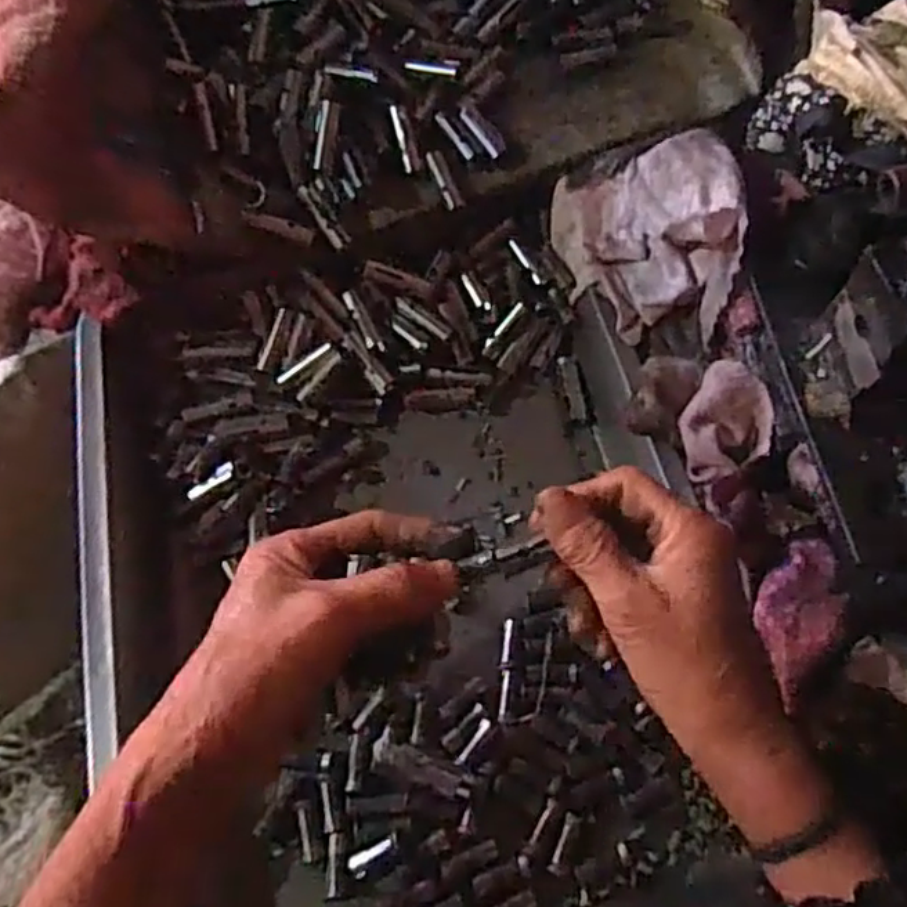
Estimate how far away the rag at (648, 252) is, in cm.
45.5
